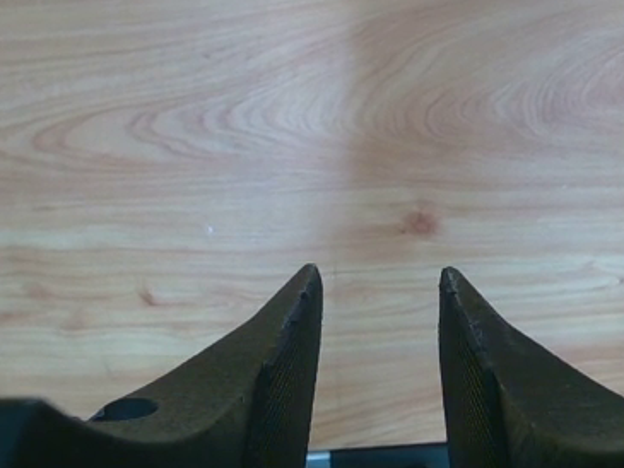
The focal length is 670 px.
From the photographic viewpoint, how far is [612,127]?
280 millimetres

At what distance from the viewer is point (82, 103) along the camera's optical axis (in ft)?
0.97

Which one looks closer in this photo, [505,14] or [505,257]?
[505,14]

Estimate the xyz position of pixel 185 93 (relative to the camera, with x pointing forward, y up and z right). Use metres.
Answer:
(0.290, 0.061, -0.054)

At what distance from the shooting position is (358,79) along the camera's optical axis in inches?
11.13

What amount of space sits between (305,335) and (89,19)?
0.22 meters

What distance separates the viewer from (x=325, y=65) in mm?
282

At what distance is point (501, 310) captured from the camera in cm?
31.1

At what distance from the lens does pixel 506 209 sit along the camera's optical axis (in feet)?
0.97

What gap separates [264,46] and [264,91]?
19 mm

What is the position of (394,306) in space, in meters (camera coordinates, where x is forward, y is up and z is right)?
(0.314, -0.034, 0.039)

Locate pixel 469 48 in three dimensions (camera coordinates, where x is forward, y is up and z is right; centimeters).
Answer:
(27.5, 7.9, 6.7)

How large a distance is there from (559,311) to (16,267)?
0.25 metres

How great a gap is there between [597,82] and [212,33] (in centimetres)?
16.6

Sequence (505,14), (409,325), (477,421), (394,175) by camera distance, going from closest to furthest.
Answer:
(477,421)
(505,14)
(394,175)
(409,325)

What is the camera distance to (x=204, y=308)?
32.2 cm

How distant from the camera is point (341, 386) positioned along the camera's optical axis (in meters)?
0.33

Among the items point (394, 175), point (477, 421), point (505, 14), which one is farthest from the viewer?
point (394, 175)

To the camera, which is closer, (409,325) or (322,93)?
(322,93)

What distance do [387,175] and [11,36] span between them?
6.67 inches

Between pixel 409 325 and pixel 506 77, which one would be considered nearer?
pixel 506 77

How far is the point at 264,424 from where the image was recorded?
0.258 ft

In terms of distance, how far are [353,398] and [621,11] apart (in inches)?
8.54
